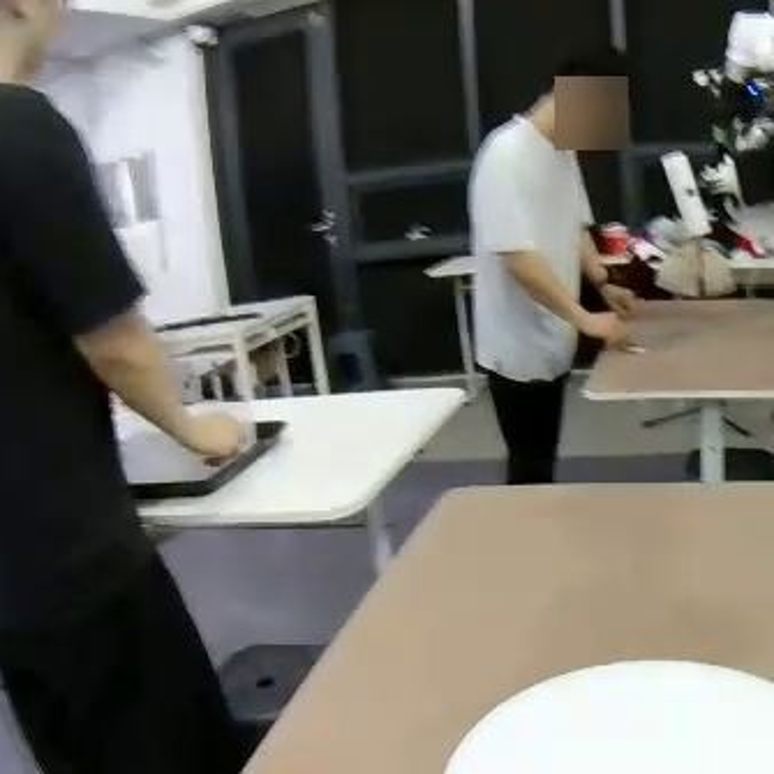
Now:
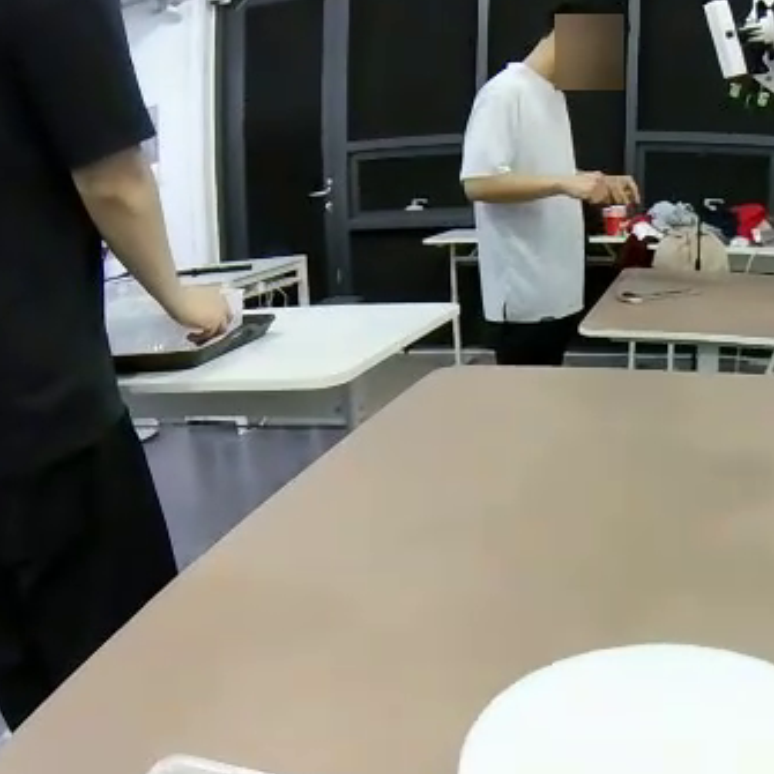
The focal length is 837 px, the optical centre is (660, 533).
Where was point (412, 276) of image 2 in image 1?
[419, 305]
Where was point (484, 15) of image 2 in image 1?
[468, 37]
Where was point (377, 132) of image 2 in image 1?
[374, 163]
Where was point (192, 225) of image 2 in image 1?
[198, 269]
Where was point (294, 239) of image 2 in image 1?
[301, 272]
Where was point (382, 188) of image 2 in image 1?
[383, 218]
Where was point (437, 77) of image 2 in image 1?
[427, 100]
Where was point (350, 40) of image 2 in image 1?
[338, 73]
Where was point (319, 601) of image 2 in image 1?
out of view
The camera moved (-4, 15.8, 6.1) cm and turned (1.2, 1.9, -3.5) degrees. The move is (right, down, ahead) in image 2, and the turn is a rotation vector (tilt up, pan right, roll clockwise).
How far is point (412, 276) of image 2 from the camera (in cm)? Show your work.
Same point in image 1: (419, 305)
Lens distortion: too large to triangulate
Depth by eye ≈ 470.8 cm
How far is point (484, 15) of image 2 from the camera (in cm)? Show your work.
Same point in image 1: (468, 37)
Lens distortion: too large to triangulate
Depth by eye ≈ 406.0 cm
